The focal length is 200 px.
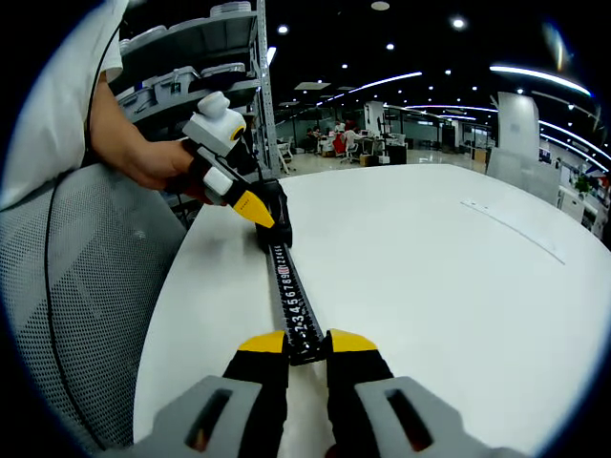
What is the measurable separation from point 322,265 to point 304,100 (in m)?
6.521

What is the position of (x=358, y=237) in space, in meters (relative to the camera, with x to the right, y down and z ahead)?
(0.069, 0.002, 0.274)

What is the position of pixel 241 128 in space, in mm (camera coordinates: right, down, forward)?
(-87, -138, 222)

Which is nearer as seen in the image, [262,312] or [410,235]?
[262,312]

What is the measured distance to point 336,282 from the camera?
0.650 ft

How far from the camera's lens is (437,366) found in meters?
0.100

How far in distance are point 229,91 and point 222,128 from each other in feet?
2.985

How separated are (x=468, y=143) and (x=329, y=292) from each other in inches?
287.24

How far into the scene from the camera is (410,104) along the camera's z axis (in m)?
4.830

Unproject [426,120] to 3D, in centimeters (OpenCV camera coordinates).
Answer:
(372.9, -367.0, 484.3)

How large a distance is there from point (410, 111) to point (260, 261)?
22.595 feet

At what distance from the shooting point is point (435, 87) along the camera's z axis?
3575mm

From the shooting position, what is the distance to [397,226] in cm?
29.0

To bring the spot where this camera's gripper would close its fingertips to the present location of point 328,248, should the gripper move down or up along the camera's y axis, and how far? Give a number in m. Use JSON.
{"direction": "up", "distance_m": 0.046}

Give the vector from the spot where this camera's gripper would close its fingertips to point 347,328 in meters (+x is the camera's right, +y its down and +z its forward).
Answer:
(0.027, 0.013, 0.023)

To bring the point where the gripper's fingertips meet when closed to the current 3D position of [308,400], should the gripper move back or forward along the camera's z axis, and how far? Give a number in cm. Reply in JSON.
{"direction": "back", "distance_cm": 2.8}

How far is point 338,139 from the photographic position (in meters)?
4.770

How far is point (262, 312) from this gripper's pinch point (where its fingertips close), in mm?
66

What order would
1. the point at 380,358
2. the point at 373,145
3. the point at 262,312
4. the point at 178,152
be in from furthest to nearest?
the point at 373,145 → the point at 178,152 → the point at 262,312 → the point at 380,358

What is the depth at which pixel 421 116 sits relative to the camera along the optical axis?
4842 mm

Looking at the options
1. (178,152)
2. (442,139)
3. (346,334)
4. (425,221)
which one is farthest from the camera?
(442,139)

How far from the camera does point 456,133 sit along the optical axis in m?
4.601

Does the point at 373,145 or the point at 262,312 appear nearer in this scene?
the point at 262,312

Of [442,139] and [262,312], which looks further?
[442,139]

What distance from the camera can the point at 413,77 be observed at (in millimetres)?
3419

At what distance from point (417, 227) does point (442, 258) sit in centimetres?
8.2

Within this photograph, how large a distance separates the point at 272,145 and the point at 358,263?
990 mm
